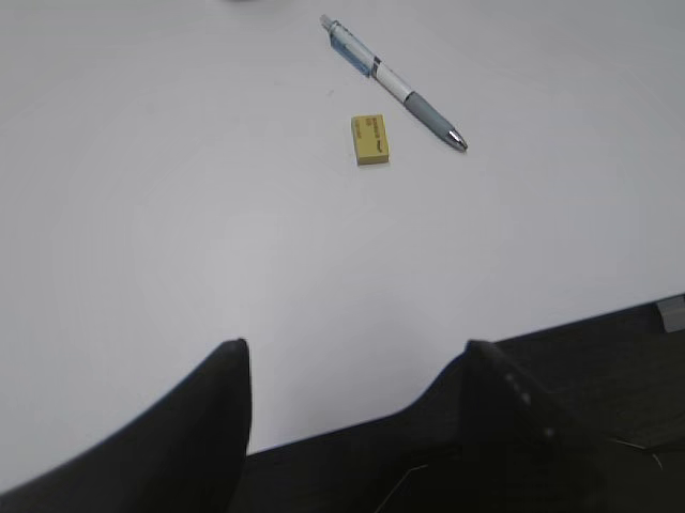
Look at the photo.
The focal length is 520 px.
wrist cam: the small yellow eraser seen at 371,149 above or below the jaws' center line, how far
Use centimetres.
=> 0.2 up
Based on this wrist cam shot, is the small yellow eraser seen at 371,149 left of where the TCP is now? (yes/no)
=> No.
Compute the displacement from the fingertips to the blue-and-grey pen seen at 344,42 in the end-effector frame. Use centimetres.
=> 0.3 left / 6.8 up / 31.0 forward
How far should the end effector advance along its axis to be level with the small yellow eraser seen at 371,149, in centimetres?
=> 24.8
